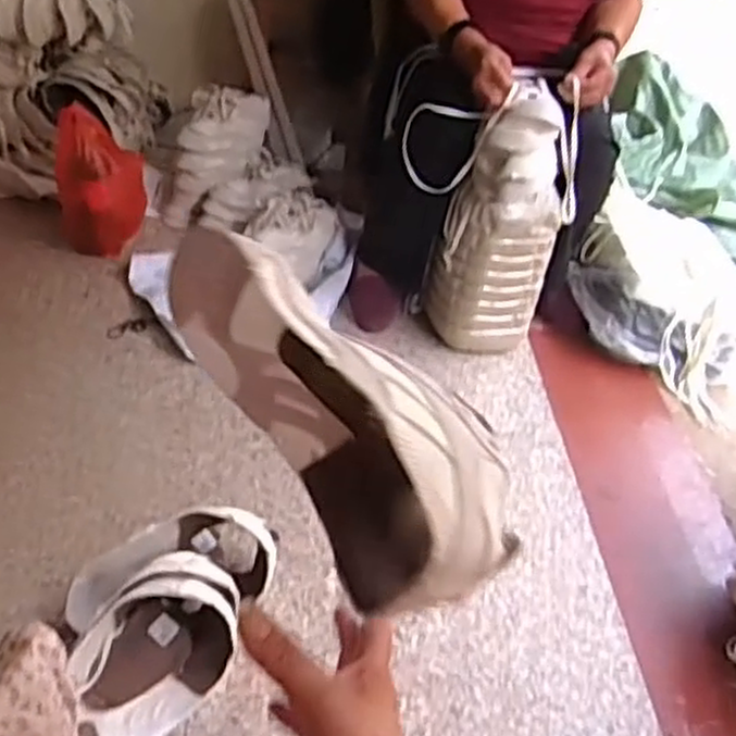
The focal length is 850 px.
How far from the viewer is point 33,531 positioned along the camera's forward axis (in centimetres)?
111.2

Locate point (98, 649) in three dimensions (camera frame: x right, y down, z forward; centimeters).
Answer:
(-28.5, 29.8, 90.3)

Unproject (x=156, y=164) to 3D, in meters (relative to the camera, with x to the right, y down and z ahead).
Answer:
(-0.512, -0.491, 2.049)

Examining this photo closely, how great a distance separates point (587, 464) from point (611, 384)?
255 mm

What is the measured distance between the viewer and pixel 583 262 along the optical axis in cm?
165.7

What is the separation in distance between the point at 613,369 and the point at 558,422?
0.765ft

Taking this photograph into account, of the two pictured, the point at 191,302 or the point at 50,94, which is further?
the point at 50,94

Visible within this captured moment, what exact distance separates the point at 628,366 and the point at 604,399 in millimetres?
112

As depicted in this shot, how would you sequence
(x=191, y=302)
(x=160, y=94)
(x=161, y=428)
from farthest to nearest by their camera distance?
(x=160, y=94) > (x=161, y=428) > (x=191, y=302)

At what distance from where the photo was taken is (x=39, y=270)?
61.30 inches

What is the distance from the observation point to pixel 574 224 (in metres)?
1.492

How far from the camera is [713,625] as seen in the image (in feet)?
3.582

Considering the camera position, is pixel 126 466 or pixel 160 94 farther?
pixel 160 94

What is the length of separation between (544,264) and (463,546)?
1131 mm

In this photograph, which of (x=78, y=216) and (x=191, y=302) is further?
(x=78, y=216)

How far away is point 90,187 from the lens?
5.041 feet

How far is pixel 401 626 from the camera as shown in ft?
3.468

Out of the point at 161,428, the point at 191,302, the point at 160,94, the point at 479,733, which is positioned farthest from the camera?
the point at 160,94

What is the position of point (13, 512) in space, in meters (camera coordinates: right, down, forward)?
(-0.468, 0.191, 1.127)

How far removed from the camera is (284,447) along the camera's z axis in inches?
20.58

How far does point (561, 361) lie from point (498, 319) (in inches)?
6.50

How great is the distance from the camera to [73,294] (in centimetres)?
151.5

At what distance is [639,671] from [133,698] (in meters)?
0.606
